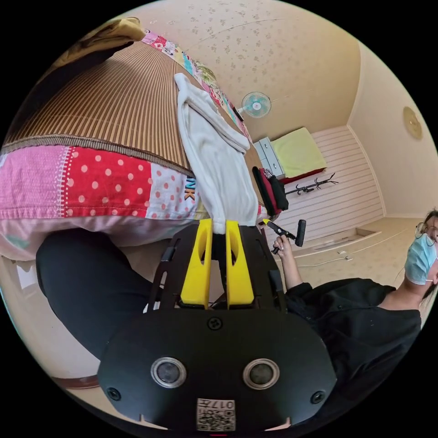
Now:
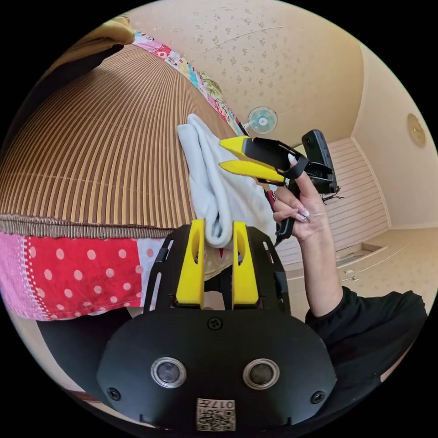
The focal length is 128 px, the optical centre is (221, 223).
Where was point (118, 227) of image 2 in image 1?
[140, 151]
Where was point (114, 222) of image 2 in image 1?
[138, 148]
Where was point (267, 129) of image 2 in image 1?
[261, 114]
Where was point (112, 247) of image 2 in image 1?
[135, 161]
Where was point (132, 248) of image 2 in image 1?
[147, 166]
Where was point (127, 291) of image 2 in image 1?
[139, 196]
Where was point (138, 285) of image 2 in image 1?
[148, 194]
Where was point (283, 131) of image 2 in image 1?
[277, 116]
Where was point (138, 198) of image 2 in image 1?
[153, 140]
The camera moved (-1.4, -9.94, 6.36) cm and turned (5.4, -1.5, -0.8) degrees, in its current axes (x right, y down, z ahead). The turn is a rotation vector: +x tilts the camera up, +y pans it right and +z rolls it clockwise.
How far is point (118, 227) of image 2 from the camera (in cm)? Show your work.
In image 1: (140, 151)
Lens distortion: too large to triangulate
Depth by eye ≈ 10.5 cm
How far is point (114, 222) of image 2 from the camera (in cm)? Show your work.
In image 1: (138, 148)
Lens distortion: too large to triangulate
Depth by eye ≈ 10.1 cm
